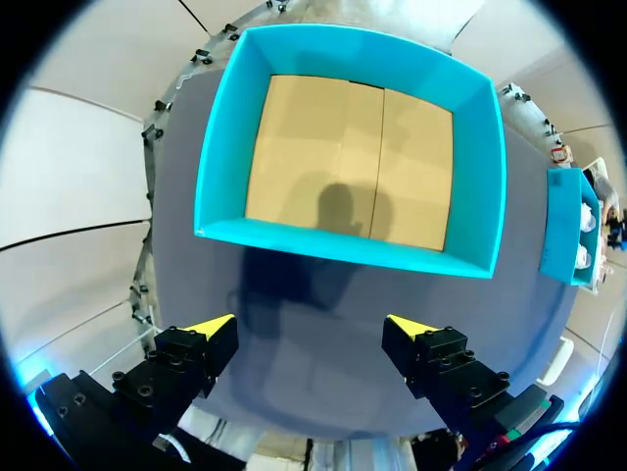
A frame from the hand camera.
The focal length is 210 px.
Please compare point [254, 384] and point [410, 241] and say which is nearer to the camera.
point [410, 241]
Please compare point [153, 170] and point [158, 177] and say which is nearer to the camera.
point [158, 177]
Please compare point [150, 302] and point [176, 182] and say which is nearer to the camera.
point [176, 182]
Give an estimate of the distance between point [176, 182] and point [336, 405]. Use m. Just the number.
0.635
